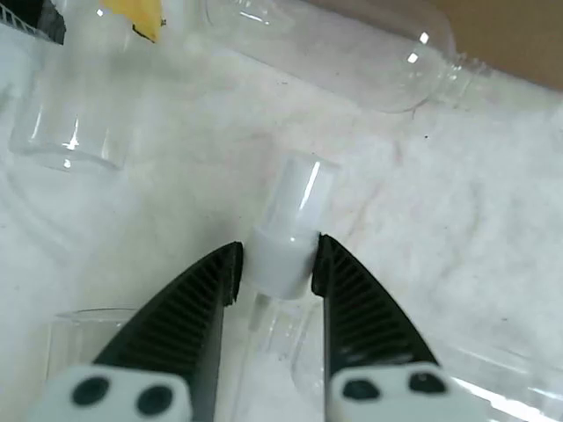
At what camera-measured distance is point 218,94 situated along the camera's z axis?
0.18m

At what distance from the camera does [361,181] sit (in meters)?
0.17

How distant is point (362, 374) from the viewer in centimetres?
8.0

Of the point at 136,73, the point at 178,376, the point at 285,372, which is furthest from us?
the point at 136,73

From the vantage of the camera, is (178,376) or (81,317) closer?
(178,376)

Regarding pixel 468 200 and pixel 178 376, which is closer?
pixel 178 376

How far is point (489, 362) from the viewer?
0.492 ft

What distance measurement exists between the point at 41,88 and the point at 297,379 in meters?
0.18

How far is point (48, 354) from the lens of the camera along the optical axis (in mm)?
162

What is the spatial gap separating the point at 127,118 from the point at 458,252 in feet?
0.51

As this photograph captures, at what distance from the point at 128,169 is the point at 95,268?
0.04 metres

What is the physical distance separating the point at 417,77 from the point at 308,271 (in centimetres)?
10.0

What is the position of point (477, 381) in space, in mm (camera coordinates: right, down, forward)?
(70, 64, 149)

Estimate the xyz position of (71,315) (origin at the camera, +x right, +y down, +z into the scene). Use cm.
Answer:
(-9.1, 4.3, 16.5)

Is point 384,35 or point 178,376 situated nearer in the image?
point 178,376

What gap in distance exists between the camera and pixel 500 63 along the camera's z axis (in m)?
0.17

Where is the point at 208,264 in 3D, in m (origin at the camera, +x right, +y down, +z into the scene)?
(-0.026, 0.017, 0.125)

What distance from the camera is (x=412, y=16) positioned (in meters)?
0.17

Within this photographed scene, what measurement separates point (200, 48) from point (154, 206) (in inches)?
3.05

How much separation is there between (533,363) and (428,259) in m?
0.05

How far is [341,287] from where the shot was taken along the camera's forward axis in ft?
0.37

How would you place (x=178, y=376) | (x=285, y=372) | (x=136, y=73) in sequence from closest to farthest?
1. (x=178, y=376)
2. (x=285, y=372)
3. (x=136, y=73)

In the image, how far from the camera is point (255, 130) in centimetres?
17.6
